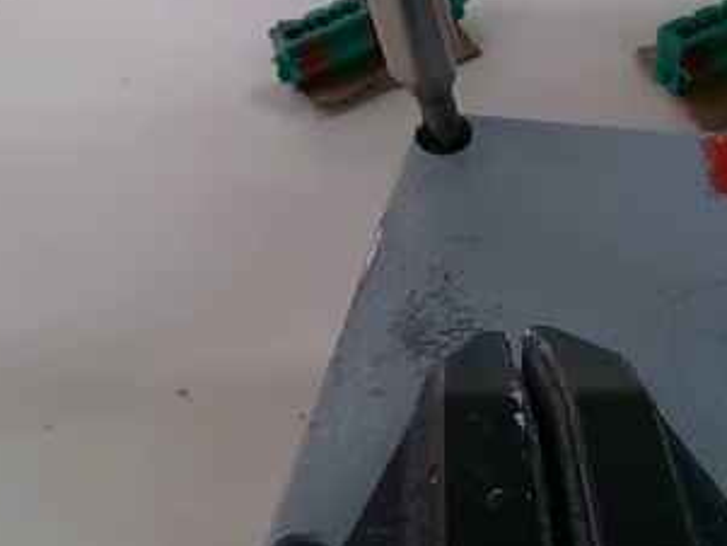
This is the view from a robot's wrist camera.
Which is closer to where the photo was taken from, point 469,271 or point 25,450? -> point 469,271
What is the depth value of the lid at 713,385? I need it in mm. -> 100
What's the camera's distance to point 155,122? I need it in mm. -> 229
